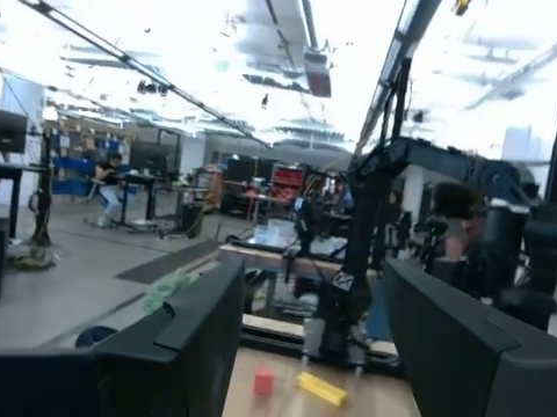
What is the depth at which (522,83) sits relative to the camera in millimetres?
4330

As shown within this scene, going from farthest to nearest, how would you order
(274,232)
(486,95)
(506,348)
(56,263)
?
(486,95)
(56,263)
(274,232)
(506,348)

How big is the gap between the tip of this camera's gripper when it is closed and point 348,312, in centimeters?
68.5

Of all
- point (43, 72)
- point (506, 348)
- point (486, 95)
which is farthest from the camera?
point (43, 72)

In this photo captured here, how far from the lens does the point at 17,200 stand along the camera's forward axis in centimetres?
390.5

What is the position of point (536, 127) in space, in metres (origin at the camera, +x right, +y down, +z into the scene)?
(2.927, -0.913, 4.176)

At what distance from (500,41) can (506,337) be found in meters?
5.010

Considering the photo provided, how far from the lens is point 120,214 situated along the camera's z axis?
18.182 ft

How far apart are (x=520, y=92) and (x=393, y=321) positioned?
5.287m

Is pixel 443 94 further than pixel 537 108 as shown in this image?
Yes

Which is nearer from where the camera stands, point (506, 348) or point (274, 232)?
point (506, 348)

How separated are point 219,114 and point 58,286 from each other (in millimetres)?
3202

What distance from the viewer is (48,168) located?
13.620 ft

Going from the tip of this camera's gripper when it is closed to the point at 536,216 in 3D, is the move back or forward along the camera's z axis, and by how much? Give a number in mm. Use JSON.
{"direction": "forward", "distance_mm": 425}

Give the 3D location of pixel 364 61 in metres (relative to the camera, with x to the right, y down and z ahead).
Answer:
(1.025, -1.738, 4.441)

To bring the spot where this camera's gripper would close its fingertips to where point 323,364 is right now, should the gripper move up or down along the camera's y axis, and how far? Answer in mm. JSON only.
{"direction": "down", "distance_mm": 295}

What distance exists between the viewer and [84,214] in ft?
19.692

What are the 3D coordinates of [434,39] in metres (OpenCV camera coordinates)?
(1.732, -1.873, 4.130)

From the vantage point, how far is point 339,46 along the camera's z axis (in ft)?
13.941

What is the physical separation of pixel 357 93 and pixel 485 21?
1.708 m

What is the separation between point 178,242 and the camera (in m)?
5.214

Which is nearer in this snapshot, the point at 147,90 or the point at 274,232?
the point at 274,232

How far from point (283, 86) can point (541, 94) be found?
3161mm

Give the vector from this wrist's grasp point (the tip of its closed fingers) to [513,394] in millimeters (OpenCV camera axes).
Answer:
(24, 8, -53)

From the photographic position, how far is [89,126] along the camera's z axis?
5458 millimetres

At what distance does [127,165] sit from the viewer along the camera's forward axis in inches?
217.01

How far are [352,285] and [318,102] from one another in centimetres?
491.8
